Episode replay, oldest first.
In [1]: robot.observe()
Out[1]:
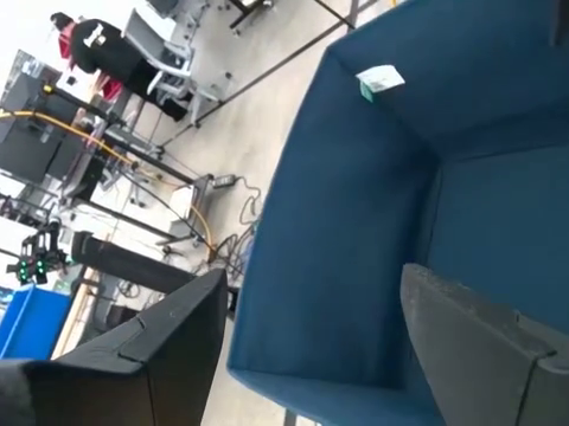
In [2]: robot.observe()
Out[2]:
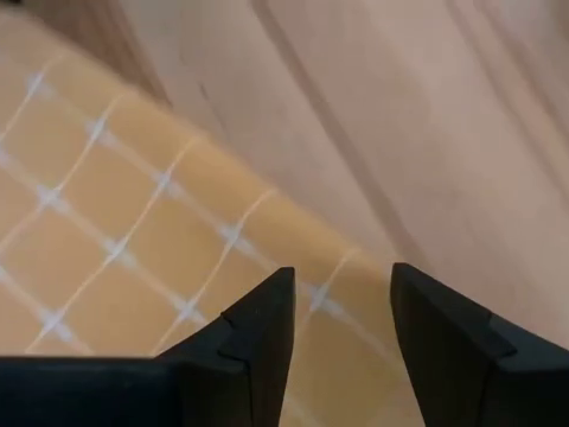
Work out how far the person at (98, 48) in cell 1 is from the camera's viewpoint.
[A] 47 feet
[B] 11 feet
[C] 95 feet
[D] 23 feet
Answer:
[B] 11 feet
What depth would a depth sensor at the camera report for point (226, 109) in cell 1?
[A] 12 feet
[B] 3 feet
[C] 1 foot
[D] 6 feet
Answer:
[A] 12 feet
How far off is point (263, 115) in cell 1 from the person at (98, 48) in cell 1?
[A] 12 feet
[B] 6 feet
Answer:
[B] 6 feet
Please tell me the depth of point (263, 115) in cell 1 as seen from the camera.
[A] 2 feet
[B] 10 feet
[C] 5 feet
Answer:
[B] 10 feet
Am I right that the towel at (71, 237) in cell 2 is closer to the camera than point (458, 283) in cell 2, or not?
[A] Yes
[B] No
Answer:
[B] No
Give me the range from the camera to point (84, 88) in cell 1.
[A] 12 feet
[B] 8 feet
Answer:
[A] 12 feet
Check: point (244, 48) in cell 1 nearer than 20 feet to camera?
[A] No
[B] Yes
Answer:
[B] Yes
